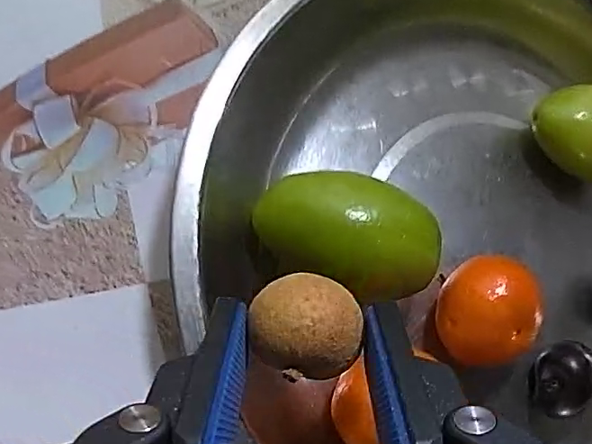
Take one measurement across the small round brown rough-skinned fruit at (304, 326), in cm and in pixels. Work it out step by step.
True size ≈ 2.2 cm
Opposite edges: (295, 373), (315, 275)
Size in the image = √((315 - 295)² + (373 - 275)²) = 100 px
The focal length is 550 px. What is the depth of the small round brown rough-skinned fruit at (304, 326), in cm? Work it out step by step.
Distance from the camera = focal length × true size / size in the image = 550 × 2.2 / 100 = 12.1 cm
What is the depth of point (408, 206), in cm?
16.1
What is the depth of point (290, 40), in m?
0.174
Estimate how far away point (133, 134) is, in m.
0.180
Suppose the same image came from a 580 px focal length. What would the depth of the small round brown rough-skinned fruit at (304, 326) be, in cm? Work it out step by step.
Distance from the camera = focal length × true size / size in the image = 580 × 2.2 / 100 = 12.8 cm
